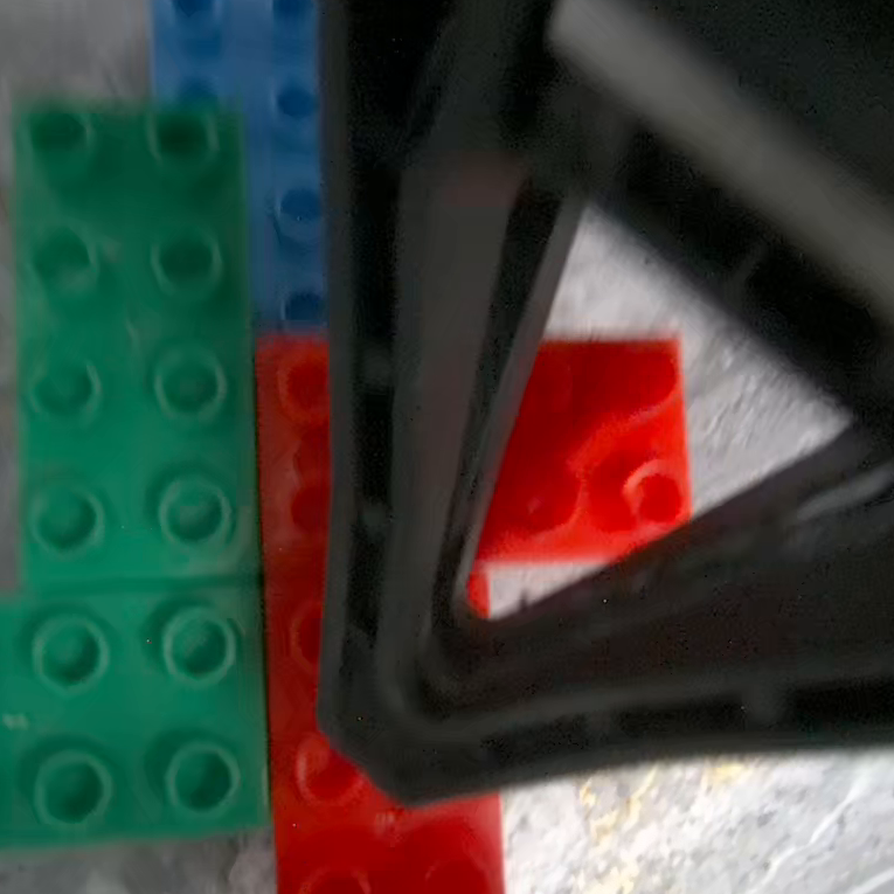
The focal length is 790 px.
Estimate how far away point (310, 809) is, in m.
0.10
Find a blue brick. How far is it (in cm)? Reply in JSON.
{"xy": [231, 32], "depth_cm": 12.9}
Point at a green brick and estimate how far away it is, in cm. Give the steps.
Position in the image: (138, 505)
Endpoints: (128, 108), (140, 581)
Size in the image = √((140 − 128)² + (581 − 108)²) = 473 px
Physical size ≈ 6.0 cm
Depth = focal length × physical size / size in the image = 790 × 6.0 / 473 = 10.0 cm
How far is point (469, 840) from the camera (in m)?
0.11
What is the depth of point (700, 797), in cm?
15.3
